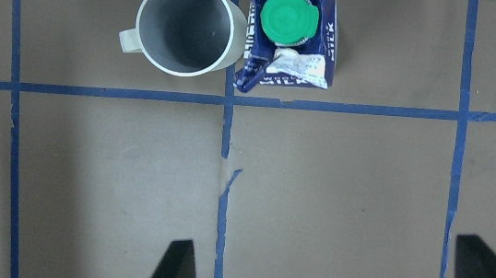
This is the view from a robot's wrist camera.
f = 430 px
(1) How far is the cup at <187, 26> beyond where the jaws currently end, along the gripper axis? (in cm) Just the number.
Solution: 30.0
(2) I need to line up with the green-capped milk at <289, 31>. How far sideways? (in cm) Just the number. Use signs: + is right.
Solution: -1.3
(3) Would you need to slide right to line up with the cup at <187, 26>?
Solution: no
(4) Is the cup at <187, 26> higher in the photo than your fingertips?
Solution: yes
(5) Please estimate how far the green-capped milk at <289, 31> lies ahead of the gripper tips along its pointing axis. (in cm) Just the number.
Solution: 10.1
